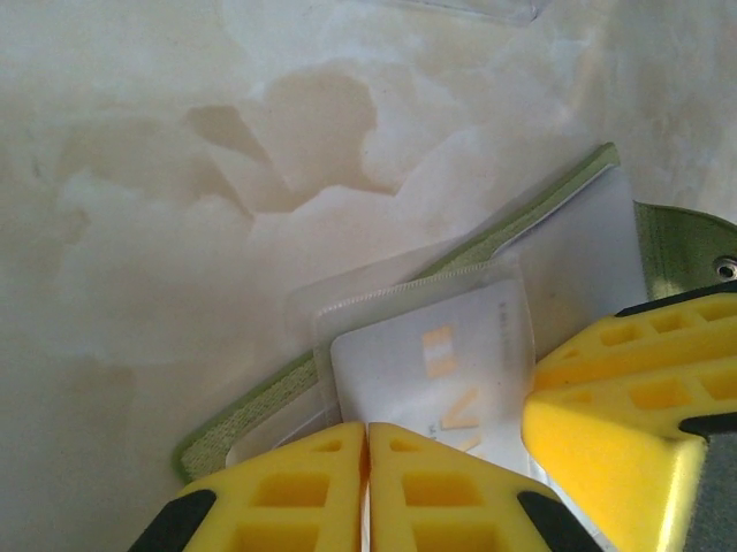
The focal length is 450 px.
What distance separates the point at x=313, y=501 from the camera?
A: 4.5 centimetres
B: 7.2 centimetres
B
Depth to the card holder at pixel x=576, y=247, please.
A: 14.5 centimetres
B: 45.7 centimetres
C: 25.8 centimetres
A
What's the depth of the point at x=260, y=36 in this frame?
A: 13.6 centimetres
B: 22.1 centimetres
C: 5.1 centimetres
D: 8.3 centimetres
D
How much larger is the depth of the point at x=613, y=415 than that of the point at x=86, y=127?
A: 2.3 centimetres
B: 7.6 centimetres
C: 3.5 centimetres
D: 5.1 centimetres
A
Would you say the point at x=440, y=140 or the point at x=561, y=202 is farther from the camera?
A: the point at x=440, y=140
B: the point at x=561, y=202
B
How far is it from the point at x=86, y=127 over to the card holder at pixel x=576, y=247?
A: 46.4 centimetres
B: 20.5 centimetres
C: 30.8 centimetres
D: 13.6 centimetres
D
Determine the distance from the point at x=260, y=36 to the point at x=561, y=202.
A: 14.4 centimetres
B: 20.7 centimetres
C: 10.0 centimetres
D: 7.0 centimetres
C
